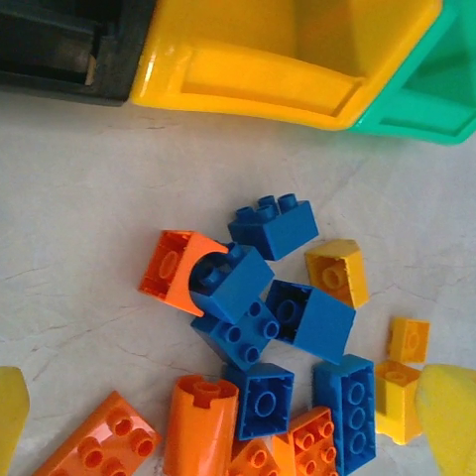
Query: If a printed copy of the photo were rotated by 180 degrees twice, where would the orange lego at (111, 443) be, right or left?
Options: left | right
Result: left
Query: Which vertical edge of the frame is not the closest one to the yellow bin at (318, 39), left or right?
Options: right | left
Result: left
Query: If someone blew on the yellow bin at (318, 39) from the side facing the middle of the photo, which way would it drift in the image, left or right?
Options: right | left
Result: right
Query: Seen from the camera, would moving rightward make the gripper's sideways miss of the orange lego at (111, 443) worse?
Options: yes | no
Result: yes
